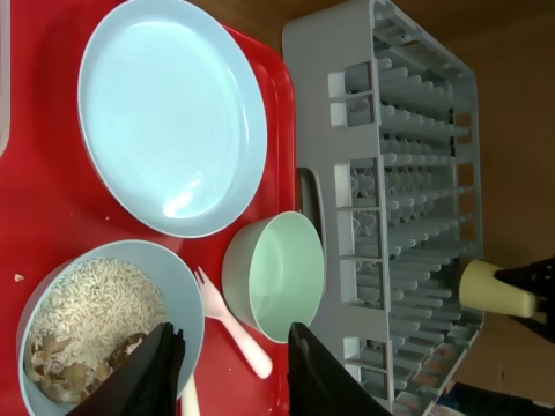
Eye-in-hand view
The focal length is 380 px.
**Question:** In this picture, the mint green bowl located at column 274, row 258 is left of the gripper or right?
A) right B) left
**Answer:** A)

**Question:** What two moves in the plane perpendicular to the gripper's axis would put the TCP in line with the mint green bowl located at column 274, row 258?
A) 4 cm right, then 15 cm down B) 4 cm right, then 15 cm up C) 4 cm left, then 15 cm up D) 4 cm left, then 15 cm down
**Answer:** A)

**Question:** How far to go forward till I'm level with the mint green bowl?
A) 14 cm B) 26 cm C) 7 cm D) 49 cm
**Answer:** B)

